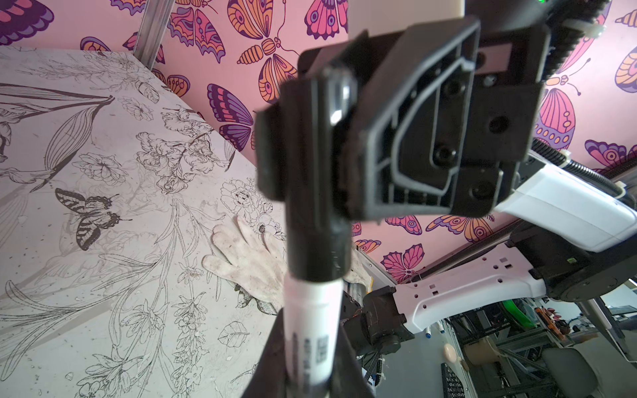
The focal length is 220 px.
estimated depth of the point at 143,54 (inches)	23.2
the point at 455,174-the point at 164,161 closer to camera	point at 455,174
camera range to the point at 432,380 (inches)	22.8
